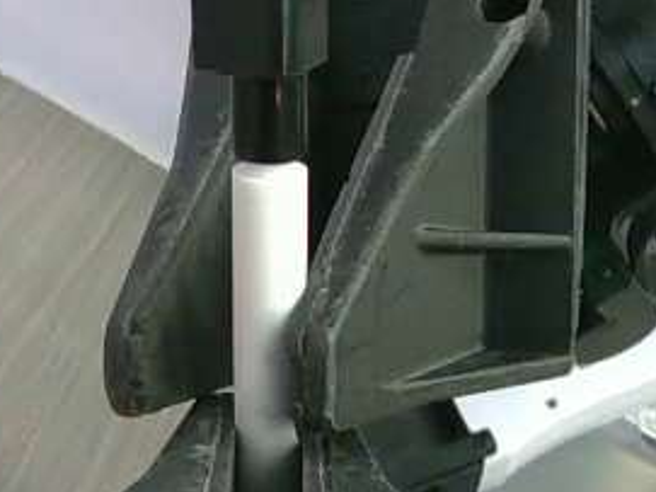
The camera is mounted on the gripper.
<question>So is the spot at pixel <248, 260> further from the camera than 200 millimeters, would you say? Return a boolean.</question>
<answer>false</answer>
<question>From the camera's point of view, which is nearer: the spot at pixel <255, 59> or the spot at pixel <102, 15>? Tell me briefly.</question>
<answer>Closer: the spot at pixel <255, 59></answer>
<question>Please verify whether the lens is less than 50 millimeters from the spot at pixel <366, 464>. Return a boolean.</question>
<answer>false</answer>
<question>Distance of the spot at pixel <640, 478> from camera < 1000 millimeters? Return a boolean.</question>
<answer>true</answer>
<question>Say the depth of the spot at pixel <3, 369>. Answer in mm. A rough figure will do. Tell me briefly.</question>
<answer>Depth: 524 millimeters.</answer>
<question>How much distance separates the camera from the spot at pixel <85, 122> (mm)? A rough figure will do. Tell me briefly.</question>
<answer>About 702 millimeters from the camera.</answer>
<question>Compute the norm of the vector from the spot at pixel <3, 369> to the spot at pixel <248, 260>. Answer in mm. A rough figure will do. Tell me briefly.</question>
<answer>~447 millimeters</answer>
